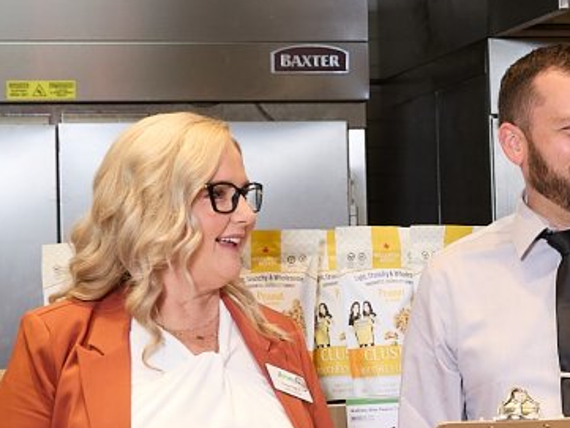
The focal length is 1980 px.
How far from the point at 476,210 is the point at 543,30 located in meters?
0.62

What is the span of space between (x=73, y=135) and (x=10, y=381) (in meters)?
2.97

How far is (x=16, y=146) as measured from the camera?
230 inches

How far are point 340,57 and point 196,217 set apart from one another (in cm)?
313

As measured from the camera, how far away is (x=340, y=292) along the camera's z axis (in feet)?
10.9

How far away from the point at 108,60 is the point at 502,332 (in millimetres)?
3159

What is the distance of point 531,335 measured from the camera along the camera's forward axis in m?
2.94

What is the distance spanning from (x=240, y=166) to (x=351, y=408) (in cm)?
54

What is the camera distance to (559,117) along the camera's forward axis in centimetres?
290

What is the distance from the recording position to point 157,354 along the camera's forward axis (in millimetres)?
2906

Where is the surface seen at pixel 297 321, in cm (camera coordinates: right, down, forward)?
(2, 17, 321)

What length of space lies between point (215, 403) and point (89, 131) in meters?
3.04

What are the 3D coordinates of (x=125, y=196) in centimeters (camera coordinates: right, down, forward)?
(-23, -2, 292)

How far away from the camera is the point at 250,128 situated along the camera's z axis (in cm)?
588

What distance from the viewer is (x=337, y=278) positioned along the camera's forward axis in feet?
10.9

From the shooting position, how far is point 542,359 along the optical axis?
2.93 meters

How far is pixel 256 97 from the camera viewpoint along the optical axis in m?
5.95

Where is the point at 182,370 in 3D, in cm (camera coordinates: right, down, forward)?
(-15, 23, 291)
